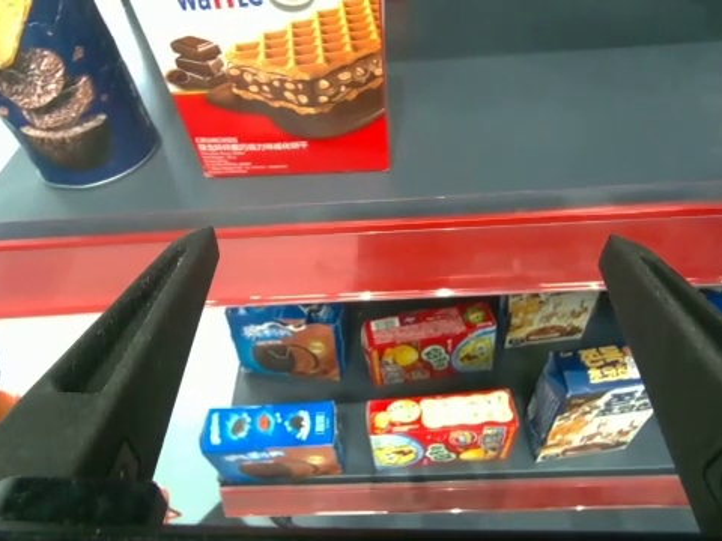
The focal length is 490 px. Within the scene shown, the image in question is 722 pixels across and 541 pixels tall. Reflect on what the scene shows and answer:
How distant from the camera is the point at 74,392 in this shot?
7.6 cm

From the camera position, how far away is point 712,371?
0.263 feet

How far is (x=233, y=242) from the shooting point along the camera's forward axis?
7.67 inches

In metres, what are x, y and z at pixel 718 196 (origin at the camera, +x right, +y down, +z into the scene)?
(0.148, -0.031, 0.199)

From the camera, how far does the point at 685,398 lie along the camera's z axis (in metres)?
0.087

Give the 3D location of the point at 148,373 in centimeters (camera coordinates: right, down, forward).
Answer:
(-3.8, 1.8, 8.7)

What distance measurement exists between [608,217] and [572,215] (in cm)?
1.5

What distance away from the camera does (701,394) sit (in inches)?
3.25

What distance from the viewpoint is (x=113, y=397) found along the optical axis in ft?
0.251

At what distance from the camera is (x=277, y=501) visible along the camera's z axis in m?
0.467

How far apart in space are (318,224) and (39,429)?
14.1cm

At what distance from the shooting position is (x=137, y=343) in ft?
0.281

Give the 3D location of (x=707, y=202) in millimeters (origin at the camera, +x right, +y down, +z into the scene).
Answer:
(144, -28, 200)

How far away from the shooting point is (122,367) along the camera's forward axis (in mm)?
81
